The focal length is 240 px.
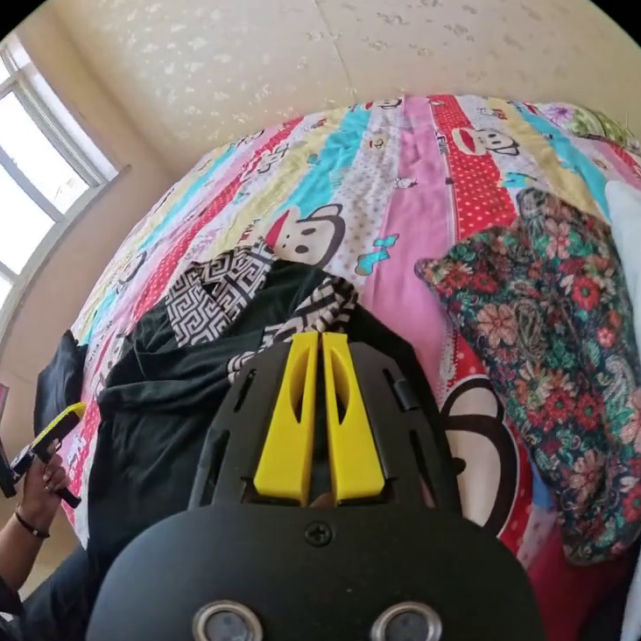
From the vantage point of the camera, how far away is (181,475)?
233 millimetres

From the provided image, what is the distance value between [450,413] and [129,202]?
6.542 ft

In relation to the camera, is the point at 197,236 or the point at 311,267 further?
the point at 197,236

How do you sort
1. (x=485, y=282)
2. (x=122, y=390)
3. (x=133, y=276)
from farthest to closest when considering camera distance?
(x=133, y=276), (x=122, y=390), (x=485, y=282)

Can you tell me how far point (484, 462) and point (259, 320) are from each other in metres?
0.316

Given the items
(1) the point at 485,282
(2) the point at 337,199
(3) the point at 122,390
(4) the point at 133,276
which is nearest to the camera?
(1) the point at 485,282

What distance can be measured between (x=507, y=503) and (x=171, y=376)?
44.4 cm

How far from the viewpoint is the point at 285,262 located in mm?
375

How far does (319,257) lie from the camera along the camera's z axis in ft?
1.252

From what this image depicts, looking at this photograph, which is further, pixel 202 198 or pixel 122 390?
pixel 202 198

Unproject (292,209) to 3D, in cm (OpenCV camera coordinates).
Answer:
(-5.9, -23.3, 48.9)

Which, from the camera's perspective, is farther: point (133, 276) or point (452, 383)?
point (133, 276)

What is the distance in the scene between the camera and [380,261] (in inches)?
13.46

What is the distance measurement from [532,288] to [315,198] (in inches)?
17.12

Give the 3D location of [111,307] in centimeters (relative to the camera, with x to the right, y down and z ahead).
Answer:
(-66.6, -5.7, 61.7)

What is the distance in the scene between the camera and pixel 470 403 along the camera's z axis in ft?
0.686

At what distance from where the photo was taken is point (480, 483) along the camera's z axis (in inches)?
6.47

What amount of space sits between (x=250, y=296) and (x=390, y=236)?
0.763 ft

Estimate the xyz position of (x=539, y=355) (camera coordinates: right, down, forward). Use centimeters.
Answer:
(17.9, 2.4, 15.1)

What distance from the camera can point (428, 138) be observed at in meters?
0.527

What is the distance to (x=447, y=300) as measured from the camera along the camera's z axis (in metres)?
0.225

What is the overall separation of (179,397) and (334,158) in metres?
0.656

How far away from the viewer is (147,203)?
1.387m
